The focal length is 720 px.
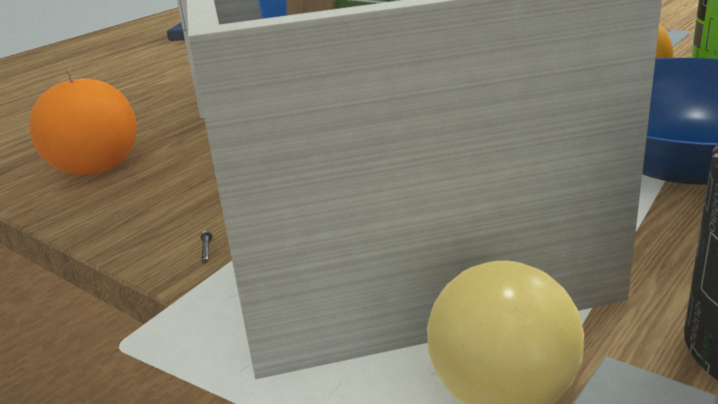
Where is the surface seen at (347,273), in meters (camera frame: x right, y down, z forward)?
(-0.005, 0.034, 0.336)

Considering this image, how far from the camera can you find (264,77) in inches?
11.25

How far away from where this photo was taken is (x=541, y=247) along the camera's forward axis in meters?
0.354

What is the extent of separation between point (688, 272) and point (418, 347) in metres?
0.163

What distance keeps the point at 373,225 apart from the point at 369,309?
0.046 meters

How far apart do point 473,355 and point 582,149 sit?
11.5cm

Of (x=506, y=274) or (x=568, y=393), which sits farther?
(x=568, y=393)

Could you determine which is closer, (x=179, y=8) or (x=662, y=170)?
(x=662, y=170)

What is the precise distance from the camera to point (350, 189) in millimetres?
317

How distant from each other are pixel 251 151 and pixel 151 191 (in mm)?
277

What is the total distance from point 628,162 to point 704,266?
6.0 centimetres

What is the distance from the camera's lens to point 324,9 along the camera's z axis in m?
0.371

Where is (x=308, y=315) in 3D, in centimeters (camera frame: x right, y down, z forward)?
(-2.4, 5.4, 34.1)

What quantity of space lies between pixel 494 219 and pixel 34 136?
0.386 m

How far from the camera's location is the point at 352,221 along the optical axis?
12.76 inches

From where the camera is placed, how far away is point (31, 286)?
2.125 meters

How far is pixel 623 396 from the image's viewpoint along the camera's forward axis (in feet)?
0.932

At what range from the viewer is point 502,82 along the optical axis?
31.0 centimetres

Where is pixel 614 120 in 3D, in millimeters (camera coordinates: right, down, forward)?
(118, -38, 331)

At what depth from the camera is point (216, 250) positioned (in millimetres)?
465

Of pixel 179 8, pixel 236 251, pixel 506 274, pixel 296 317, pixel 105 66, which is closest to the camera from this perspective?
pixel 506 274

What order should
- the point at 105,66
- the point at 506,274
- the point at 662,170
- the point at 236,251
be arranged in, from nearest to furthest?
1. the point at 506,274
2. the point at 236,251
3. the point at 662,170
4. the point at 105,66
